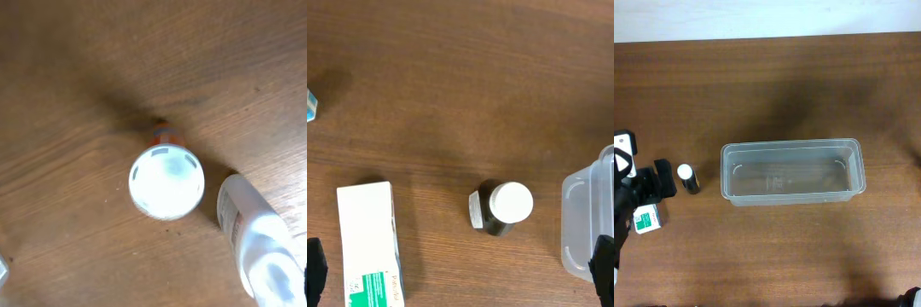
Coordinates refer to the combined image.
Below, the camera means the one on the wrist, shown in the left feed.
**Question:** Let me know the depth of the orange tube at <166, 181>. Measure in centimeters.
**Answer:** around 13.7 cm

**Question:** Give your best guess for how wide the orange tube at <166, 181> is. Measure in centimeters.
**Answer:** around 3.4 cm

